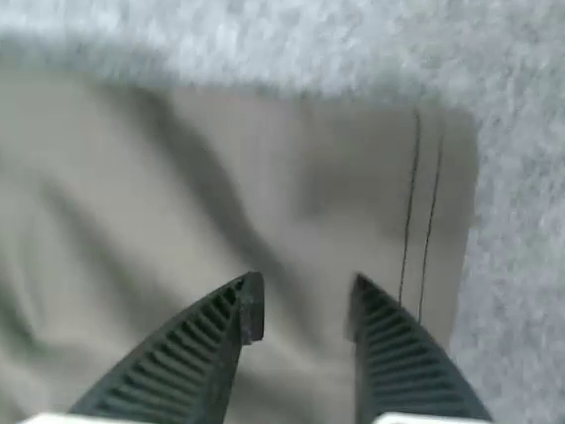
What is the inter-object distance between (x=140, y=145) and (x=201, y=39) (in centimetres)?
4.2

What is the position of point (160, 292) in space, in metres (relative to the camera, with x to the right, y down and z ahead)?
(-0.046, 0.030, 0.168)

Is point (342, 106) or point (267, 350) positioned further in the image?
point (267, 350)

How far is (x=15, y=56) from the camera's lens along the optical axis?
0.156 m

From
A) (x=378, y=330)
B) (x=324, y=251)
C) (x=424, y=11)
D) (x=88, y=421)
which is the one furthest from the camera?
(x=324, y=251)

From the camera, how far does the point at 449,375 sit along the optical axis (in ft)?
0.289

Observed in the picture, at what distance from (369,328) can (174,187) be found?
3.46 inches

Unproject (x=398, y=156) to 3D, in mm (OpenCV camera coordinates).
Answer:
(42, -20, 161)

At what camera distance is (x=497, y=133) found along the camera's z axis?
0.159 meters

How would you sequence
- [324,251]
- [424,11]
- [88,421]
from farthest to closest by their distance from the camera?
[324,251], [424,11], [88,421]

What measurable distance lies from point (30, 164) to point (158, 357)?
99 millimetres

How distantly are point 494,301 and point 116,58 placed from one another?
0.547 feet

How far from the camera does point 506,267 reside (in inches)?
6.74

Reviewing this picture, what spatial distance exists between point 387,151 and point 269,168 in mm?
43

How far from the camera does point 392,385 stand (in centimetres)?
8.6

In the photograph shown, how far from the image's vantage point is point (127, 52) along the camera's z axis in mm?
155

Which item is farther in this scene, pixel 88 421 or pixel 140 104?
pixel 140 104

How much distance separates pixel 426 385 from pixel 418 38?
0.115 metres

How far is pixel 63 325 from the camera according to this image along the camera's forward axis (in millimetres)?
172

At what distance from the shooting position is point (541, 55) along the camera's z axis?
0.498 ft

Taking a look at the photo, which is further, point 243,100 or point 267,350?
point 267,350

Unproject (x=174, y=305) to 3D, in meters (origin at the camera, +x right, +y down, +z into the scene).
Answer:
(-0.040, 0.035, 0.169)

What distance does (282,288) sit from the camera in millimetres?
174
